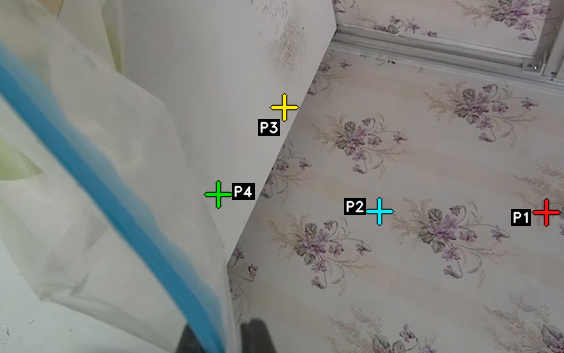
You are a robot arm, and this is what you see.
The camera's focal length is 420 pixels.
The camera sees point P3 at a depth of 75.8 centimetres.
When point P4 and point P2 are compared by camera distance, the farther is point P2.
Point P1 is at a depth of 75.8 centimetres.
